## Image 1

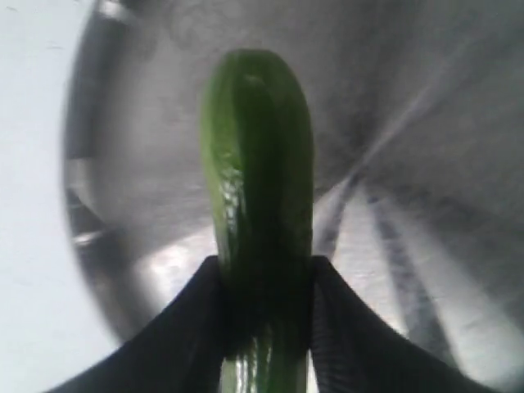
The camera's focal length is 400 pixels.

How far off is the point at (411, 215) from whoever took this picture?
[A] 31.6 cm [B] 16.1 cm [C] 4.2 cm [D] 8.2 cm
[B]
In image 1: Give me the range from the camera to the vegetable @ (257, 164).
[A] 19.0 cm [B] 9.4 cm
[B]
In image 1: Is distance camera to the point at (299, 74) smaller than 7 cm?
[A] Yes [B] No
[B]
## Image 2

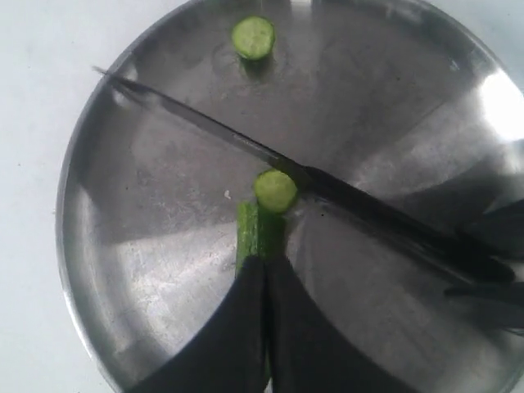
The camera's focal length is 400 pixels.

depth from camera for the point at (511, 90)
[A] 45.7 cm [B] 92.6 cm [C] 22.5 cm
[C]
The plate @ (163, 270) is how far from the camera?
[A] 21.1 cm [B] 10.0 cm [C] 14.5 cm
[A]
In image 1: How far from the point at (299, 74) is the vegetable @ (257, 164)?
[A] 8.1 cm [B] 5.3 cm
[A]
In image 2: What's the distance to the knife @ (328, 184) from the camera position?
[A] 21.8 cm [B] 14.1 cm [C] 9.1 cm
[A]
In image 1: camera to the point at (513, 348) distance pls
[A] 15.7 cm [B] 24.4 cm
[A]
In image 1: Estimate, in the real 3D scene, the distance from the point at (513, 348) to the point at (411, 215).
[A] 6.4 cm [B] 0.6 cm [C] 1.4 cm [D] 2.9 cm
[A]
